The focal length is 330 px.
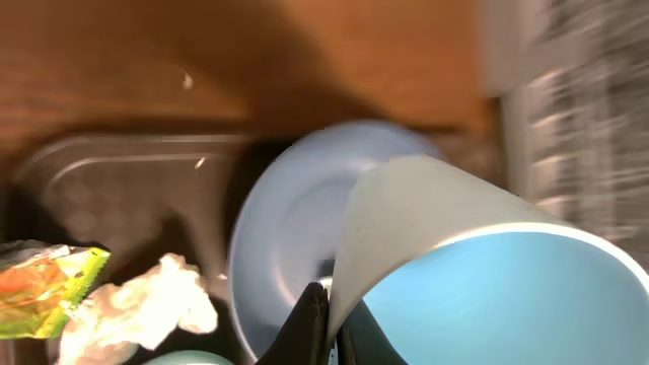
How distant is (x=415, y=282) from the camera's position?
4.86 inches

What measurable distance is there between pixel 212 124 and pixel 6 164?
0.119m

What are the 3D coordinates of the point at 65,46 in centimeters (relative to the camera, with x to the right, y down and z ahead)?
(-16.3, -8.6, 20.3)

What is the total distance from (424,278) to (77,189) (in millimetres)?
211

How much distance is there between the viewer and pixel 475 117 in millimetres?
365

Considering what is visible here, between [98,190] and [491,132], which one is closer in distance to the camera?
[98,190]

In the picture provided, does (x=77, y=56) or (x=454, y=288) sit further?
(x=77, y=56)

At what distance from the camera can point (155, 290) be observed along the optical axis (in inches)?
7.54

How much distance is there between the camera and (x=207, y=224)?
23.8cm

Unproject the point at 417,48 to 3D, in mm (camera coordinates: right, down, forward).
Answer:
(90, -135, 328)

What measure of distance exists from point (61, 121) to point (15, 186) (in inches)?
1.78

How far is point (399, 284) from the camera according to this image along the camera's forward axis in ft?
0.409

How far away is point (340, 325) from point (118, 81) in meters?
0.225

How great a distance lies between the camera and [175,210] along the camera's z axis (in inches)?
9.02

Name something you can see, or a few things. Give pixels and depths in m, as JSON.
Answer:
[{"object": "crumpled white tissue", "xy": [153, 305], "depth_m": 0.190}, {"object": "small green-and-orange snack wrapper", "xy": [41, 289], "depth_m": 0.182}]

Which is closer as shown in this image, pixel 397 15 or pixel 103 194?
pixel 103 194

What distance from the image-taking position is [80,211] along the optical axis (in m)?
0.205

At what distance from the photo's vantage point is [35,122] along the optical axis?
7.72 inches
